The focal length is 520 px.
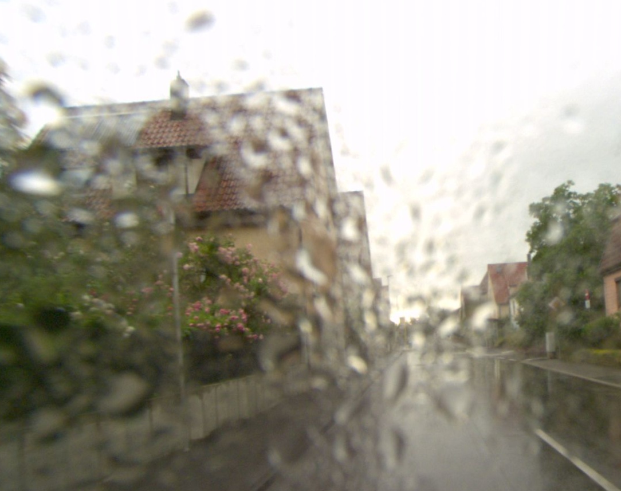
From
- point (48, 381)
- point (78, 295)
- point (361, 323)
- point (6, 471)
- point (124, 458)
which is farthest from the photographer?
point (361, 323)

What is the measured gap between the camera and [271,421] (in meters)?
10.1

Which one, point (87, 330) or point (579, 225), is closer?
point (87, 330)

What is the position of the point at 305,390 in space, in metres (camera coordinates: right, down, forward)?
(-0.08, 3.93, 13.98)

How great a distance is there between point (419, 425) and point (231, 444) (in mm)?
3492

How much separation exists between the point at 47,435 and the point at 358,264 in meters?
24.1

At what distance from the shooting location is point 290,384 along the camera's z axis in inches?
498

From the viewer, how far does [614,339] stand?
2174 centimetres

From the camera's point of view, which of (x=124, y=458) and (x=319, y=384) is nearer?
(x=124, y=458)

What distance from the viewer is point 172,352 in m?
6.80

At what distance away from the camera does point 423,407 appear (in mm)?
11540

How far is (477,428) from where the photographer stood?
8.53 m

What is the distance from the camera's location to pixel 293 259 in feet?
49.7

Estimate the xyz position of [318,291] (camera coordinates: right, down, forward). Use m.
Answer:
(0.38, 1.57, 17.48)

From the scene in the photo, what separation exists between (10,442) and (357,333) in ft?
67.8

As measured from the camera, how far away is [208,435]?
25.6 ft

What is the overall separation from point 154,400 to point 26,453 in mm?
2259

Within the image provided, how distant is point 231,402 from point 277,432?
924 mm

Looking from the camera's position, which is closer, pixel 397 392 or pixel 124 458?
pixel 124 458

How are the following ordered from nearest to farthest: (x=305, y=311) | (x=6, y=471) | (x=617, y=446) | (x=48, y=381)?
1. (x=6, y=471)
2. (x=48, y=381)
3. (x=617, y=446)
4. (x=305, y=311)

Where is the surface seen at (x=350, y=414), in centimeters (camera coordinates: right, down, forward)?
(91, 371, 1108)

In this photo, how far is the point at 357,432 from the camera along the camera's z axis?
9.04 metres

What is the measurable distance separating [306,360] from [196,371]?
22.5 ft
